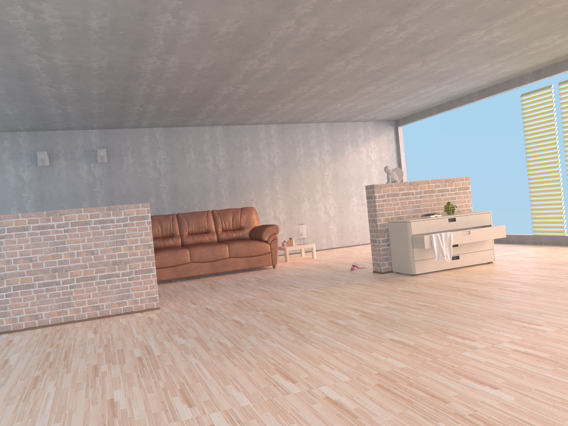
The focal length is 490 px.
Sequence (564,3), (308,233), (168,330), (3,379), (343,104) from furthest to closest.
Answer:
(308,233), (343,104), (564,3), (168,330), (3,379)

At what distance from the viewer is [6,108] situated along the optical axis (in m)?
6.22

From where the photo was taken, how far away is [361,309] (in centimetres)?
400

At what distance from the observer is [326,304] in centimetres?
433

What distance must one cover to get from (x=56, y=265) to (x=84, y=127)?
157 inches

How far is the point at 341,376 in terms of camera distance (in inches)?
97.6

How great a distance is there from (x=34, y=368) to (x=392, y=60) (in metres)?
4.75

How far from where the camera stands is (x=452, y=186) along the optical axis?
617 cm

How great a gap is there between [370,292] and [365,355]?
6.35 feet

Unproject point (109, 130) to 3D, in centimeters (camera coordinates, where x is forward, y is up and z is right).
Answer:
(820, 138, -291)

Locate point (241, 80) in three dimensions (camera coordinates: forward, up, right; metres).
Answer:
(5.97, 1.61, -0.52)

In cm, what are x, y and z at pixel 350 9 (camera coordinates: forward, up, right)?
(409, 169, 55)

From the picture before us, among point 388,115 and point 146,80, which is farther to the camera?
point 388,115

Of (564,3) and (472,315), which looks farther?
(564,3)

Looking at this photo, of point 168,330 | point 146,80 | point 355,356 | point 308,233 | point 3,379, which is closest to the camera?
point 355,356

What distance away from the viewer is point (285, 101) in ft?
24.2

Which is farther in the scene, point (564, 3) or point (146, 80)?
point (146, 80)

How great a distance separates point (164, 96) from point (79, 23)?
2520mm

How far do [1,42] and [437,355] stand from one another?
4.12m

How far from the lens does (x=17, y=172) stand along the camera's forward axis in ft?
25.3

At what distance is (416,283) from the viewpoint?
4955 millimetres

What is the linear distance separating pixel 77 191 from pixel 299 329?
19.0 ft

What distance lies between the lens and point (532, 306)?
355 cm
